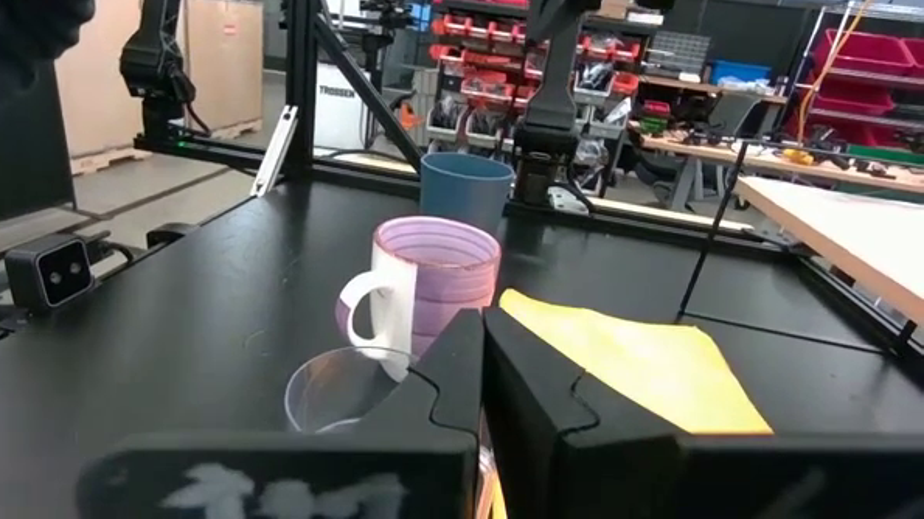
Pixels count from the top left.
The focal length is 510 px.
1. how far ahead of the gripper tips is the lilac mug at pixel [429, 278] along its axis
7.2 in
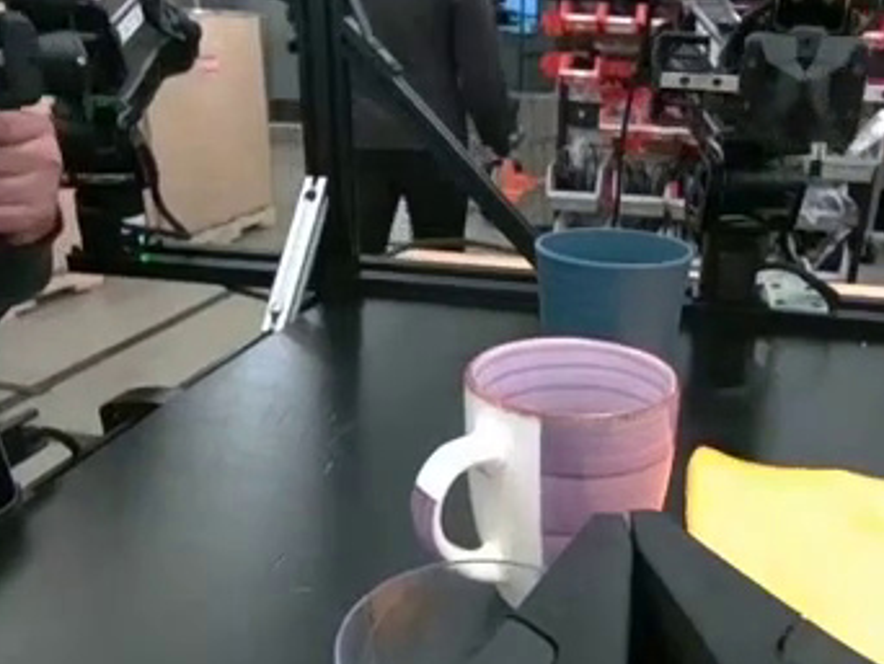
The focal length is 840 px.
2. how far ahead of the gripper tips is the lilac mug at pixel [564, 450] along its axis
7.2 in
